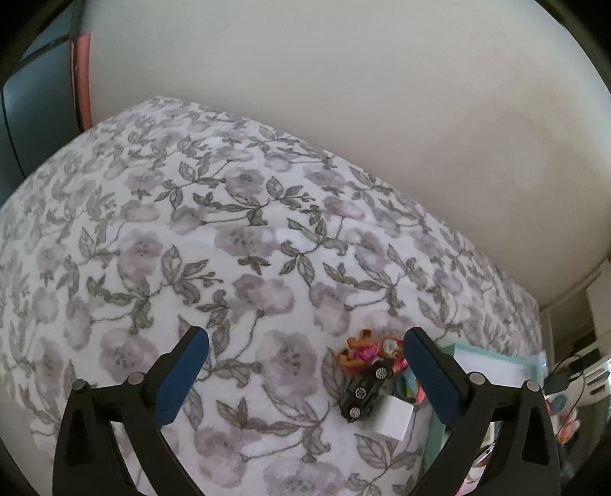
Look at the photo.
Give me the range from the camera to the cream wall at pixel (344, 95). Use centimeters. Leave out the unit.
37.1

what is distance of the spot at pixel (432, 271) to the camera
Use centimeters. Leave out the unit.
33.4

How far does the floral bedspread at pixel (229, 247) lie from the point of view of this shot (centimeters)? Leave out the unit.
26.5

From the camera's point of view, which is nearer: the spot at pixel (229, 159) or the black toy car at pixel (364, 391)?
black toy car at pixel (364, 391)

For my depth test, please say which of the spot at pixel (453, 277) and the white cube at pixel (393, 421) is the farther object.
spot at pixel (453, 277)

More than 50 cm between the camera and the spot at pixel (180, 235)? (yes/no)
No

